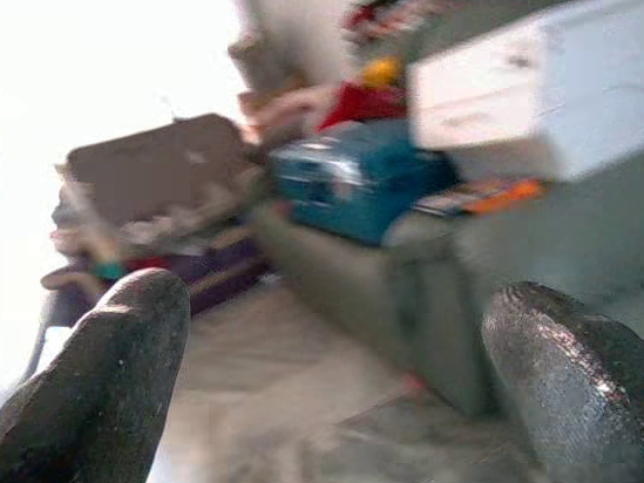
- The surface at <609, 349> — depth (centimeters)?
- 7.2 cm
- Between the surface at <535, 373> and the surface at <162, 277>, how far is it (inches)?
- 2.8 in
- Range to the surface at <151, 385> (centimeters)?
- 7.6 cm
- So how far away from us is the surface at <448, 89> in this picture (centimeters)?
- 104.9 cm
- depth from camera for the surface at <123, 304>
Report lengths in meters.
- 0.076 m
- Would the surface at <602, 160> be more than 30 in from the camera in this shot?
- yes
